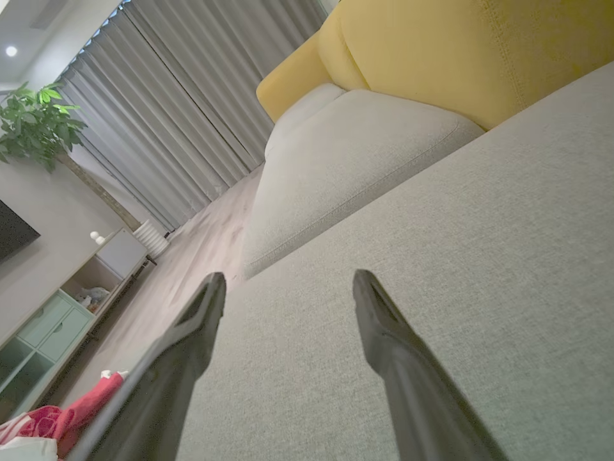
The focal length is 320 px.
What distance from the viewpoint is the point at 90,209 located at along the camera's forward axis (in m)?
3.156

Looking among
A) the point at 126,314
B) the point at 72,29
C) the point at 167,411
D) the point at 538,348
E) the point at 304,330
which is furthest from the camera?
the point at 72,29

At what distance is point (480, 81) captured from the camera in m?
0.565

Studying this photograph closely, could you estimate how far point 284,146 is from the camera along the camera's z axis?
134.0 cm

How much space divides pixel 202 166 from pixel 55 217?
164.7cm

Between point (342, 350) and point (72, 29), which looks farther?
point (72, 29)

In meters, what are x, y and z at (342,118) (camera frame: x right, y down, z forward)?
(0.113, -0.361, 1.069)

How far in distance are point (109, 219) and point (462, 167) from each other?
3720mm

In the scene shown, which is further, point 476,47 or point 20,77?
point 20,77

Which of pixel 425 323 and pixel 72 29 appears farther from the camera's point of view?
pixel 72 29

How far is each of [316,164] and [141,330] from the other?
5.619 feet

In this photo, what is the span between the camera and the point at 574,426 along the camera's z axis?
5.76 inches

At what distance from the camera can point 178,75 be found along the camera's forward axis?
11.218 ft

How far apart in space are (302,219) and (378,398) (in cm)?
47.2

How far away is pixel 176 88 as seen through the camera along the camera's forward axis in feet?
11.376

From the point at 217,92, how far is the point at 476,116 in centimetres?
343.7

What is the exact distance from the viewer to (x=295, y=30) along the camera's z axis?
3347mm

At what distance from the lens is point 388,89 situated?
118.3cm

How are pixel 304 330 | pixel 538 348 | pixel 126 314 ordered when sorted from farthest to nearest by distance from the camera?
pixel 126 314
pixel 304 330
pixel 538 348

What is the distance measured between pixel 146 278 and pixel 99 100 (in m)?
2.139

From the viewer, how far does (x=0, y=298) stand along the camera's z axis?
201.7 centimetres

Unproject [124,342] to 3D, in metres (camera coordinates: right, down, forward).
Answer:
(-1.171, 0.714, 1.889)

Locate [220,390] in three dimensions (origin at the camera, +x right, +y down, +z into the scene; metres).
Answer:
(-0.089, 0.165, 0.306)
